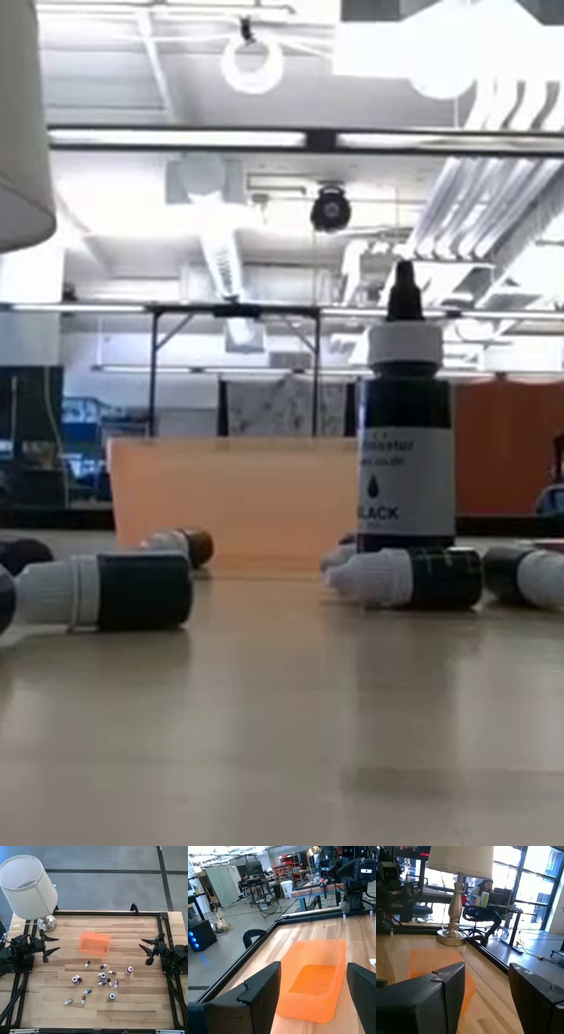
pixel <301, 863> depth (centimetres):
458.3
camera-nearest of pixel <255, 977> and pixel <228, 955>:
pixel <255, 977>
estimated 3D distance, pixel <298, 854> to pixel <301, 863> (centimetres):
25.6
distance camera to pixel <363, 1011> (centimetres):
8.1
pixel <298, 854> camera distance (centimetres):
455.3
